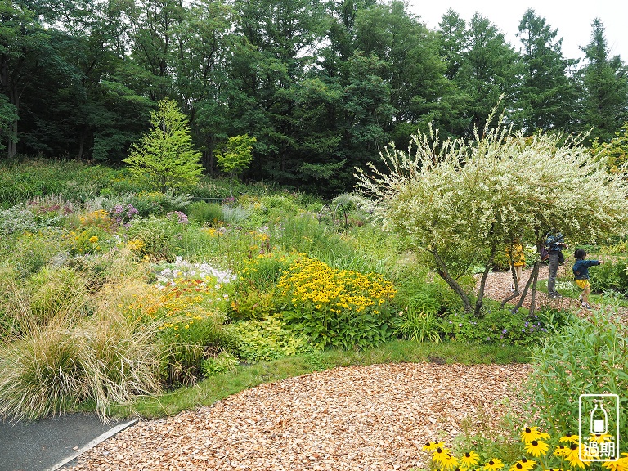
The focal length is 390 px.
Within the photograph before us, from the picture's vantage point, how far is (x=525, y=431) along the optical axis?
78.8 inches

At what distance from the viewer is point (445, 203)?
4.35 metres

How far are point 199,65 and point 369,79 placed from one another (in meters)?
9.91

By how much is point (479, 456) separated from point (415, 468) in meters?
0.40

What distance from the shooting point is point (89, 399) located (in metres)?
3.34

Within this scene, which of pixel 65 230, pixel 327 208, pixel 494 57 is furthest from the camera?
pixel 494 57

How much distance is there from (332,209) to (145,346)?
9.95m

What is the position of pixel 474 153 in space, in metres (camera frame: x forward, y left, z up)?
(4.46, -1.83, 0.93)

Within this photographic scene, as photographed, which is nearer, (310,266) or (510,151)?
(510,151)

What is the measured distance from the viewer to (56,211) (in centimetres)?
846

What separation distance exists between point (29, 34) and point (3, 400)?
2018 cm

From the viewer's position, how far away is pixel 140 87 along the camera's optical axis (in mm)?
22188

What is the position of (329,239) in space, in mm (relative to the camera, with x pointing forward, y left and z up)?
(7137, -275, -82)

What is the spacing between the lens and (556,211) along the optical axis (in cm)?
421

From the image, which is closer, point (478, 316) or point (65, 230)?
point (478, 316)

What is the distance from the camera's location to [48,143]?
2136 centimetres

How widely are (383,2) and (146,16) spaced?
14.2 m

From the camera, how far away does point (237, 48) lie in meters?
20.7

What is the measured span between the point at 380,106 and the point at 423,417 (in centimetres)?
1994

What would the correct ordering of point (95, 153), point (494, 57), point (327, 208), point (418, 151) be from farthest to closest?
point (494, 57) → point (95, 153) → point (327, 208) → point (418, 151)

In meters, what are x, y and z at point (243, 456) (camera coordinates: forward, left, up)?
(2.63, 0.47, -1.48)

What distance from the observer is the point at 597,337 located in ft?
7.09
